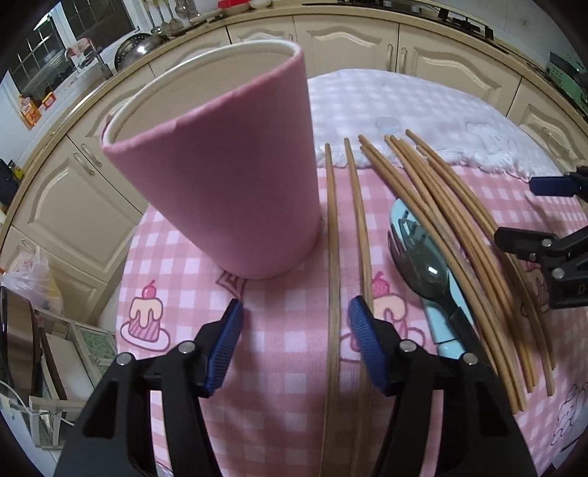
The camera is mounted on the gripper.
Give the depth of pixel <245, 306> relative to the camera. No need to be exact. approximately 13cm
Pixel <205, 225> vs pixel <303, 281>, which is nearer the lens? pixel <205, 225>
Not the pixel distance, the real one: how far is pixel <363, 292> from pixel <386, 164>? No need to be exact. approximately 10cm
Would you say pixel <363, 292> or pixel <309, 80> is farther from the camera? pixel <309, 80>
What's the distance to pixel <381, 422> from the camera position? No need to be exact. approximately 9cm
